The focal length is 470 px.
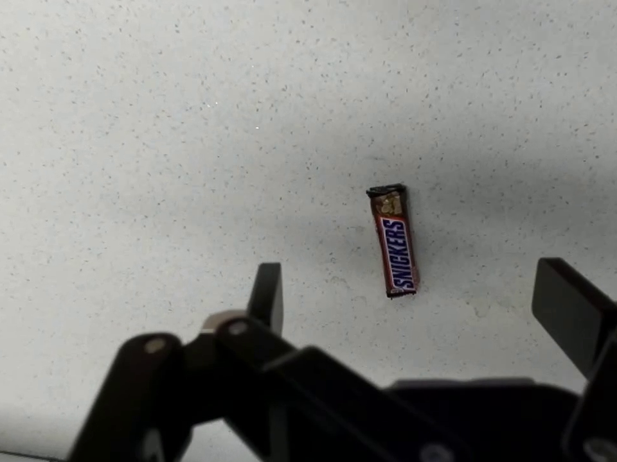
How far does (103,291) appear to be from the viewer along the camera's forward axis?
1.685ft

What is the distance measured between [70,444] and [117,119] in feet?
1.432

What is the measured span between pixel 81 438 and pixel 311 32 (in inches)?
14.41

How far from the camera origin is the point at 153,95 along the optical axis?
0.423 m

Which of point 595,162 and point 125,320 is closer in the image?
point 595,162

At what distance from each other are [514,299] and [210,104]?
0.347m

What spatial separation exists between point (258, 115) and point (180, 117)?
0.232ft

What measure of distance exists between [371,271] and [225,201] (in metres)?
0.159

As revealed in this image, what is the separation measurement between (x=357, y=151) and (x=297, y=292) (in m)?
0.161

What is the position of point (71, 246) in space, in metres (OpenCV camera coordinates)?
(-0.246, 0.016, 0.495)

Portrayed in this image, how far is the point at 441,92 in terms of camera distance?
1.293ft

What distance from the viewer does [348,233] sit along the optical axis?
455 mm

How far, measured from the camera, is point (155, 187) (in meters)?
0.459

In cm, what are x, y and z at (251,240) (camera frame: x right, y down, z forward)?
(-5.6, 1.0, 47.0)

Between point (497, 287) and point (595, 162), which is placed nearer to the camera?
point (595, 162)

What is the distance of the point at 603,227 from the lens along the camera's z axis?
0.425 m

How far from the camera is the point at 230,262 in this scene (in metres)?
0.482

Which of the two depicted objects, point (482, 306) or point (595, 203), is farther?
point (482, 306)

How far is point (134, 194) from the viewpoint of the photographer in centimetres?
46.4

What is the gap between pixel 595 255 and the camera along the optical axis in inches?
17.19

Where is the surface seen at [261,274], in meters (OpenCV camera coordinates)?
(-0.014, 0.013, 0.145)

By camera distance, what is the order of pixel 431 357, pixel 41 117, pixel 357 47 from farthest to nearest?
pixel 431 357, pixel 41 117, pixel 357 47

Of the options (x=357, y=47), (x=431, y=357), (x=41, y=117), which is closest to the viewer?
(x=357, y=47)
